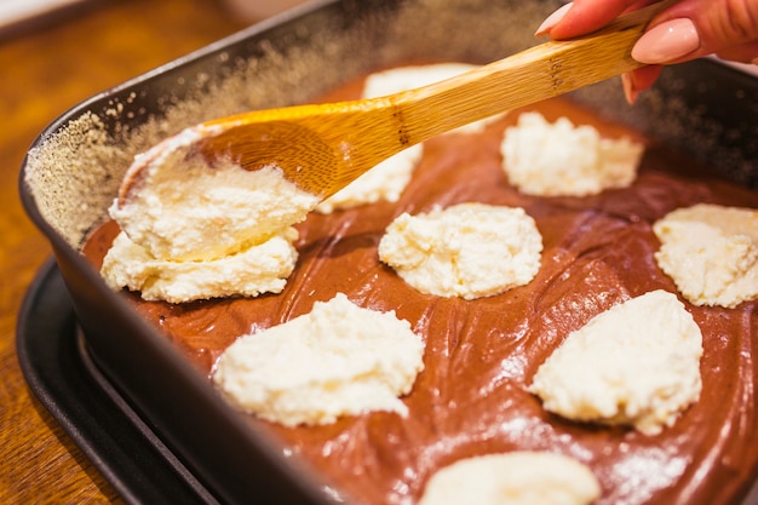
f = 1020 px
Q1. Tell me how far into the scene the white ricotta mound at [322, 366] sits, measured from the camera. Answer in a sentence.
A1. From where the picture was taken, the white ricotta mound at [322, 366] is about 0.241 m away.

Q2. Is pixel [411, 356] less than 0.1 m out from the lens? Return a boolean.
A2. false

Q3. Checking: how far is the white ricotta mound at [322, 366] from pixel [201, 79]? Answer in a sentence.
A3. As the crow flies, the white ricotta mound at [322, 366] to pixel [201, 79] is 0.124 m.

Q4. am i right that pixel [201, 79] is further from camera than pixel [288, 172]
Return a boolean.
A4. true

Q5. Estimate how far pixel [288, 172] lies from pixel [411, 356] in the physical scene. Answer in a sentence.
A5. The 3D distance between pixel [411, 356] and pixel [288, 172] comes to 0.058 m.

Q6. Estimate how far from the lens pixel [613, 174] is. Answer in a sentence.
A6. Pixel [613, 174] appears at a camera distance of 0.320 m.

